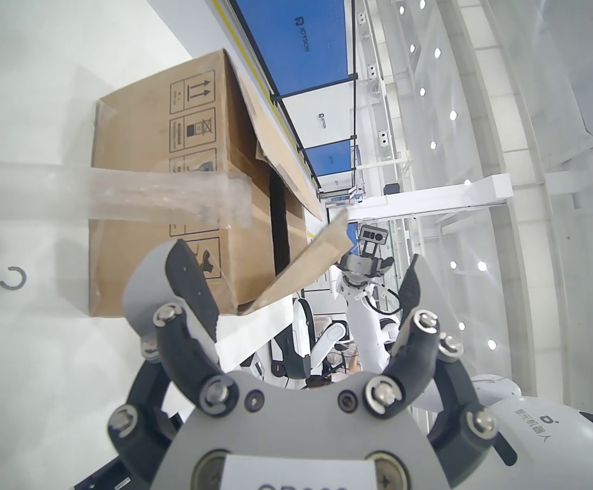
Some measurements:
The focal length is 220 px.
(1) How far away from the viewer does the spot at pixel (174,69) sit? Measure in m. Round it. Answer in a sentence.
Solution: The depth of the spot at pixel (174,69) is 0.20 m.
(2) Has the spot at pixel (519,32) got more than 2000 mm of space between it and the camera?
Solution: yes
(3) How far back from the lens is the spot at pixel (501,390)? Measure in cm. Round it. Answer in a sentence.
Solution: The spot at pixel (501,390) is at a depth of 43 cm.
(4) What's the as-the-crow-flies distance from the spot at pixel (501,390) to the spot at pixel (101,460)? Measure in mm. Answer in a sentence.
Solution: The actual distance between the spot at pixel (501,390) and the spot at pixel (101,460) is close to 672 mm.
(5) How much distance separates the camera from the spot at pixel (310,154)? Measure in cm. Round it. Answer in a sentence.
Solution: The depth of the spot at pixel (310,154) is 443 cm.
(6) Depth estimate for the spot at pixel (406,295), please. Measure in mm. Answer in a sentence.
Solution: Measured from the camera, the spot at pixel (406,295) is 105 mm away.
